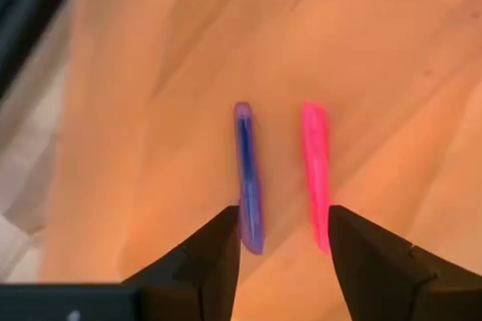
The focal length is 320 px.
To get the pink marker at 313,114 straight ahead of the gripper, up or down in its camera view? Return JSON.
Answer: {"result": "up"}
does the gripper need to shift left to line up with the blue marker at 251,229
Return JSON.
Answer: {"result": true}
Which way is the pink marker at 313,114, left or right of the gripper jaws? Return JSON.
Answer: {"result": "right"}
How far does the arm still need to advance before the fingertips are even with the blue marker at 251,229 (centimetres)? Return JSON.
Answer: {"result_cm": 6.8}
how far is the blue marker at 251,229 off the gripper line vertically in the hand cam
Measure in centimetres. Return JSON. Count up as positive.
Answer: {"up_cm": -4.4}
